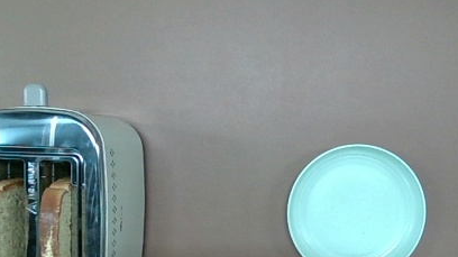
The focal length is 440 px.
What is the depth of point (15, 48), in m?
0.636
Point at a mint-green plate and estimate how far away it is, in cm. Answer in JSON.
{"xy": [356, 202], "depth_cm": 63.9}
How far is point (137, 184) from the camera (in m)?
0.599
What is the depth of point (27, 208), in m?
0.470
